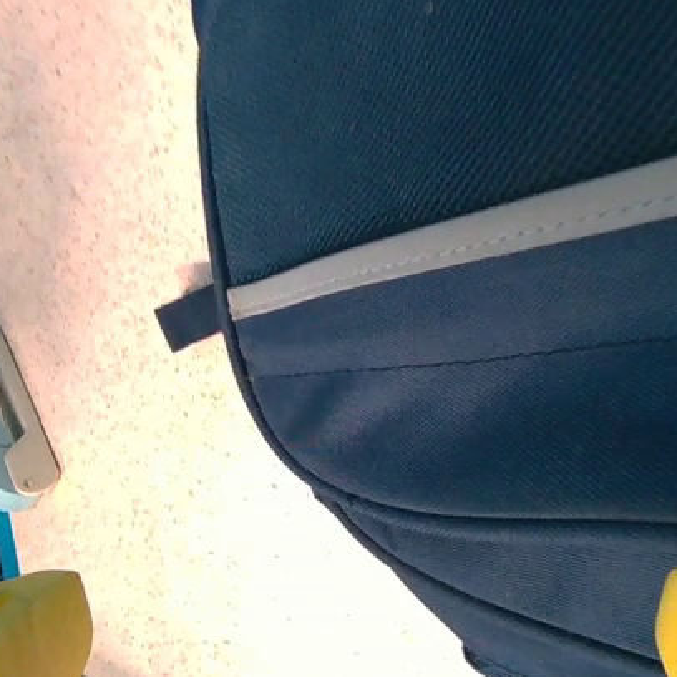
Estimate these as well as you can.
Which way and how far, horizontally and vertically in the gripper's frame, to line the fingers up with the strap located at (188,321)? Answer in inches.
left by 3.6 inches, down by 2.2 inches
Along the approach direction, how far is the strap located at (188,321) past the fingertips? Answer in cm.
about 23.9 centimetres
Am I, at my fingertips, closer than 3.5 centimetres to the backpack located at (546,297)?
no
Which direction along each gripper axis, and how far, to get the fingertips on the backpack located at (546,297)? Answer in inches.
right by 1.3 inches, up by 1.1 inches, forward by 1.9 inches
